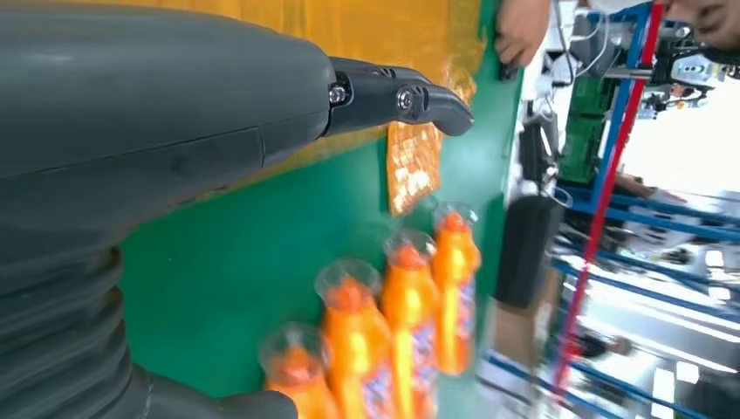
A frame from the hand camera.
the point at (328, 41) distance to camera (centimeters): 32
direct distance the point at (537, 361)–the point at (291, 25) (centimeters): 90
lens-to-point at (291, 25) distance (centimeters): 29
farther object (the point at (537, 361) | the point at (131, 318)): point at (537, 361)
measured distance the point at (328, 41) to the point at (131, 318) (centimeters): 26
